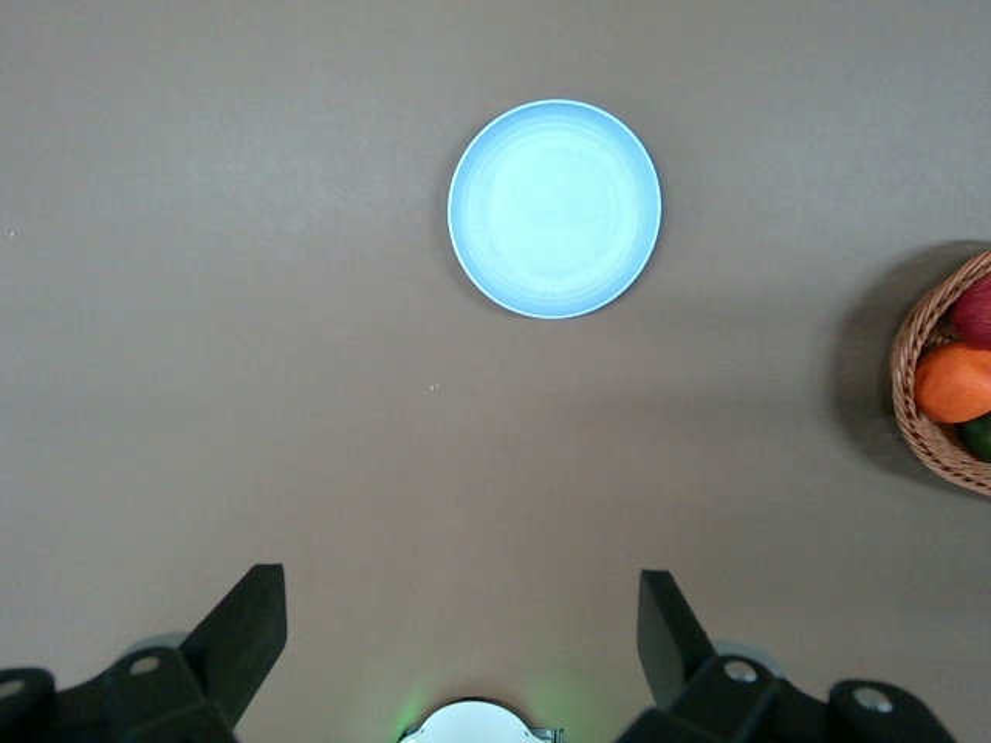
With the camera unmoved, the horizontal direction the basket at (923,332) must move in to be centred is left.
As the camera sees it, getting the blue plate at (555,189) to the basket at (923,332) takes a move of 12.9 in right, 5.5 in down and 1.5 in back.
